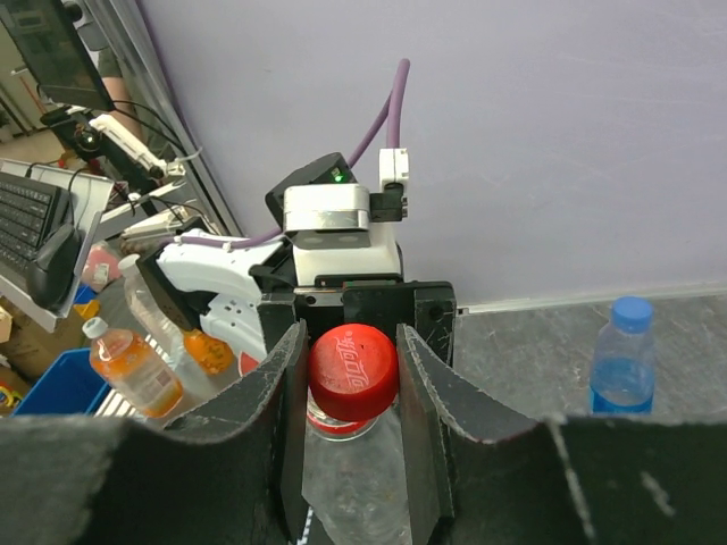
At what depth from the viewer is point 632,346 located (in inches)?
16.69

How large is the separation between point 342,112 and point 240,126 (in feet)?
0.534

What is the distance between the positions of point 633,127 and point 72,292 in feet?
2.441

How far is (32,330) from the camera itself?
6.789 ft

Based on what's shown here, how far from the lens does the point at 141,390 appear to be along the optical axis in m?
0.713

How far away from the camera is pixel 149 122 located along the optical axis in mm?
666

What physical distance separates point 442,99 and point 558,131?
16.6 centimetres

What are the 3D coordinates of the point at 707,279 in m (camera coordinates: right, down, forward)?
(0.570, 0.011, 0.725)

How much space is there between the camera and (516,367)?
2.150 feet

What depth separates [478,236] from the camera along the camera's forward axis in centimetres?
74.2

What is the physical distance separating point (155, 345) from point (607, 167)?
34.60 inches

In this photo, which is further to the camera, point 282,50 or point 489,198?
point 489,198

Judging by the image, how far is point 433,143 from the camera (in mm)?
648

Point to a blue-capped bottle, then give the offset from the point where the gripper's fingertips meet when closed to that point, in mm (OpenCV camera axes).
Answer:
[623,357], offset (260, 62, 286)

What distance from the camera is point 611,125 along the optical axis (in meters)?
0.592

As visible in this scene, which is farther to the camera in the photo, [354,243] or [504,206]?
[504,206]

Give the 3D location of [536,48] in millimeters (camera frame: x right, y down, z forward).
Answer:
(217, -279, 546)

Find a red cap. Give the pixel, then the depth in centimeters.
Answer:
[352,369], 13.3 centimeters

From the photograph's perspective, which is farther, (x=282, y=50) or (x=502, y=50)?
(x=282, y=50)
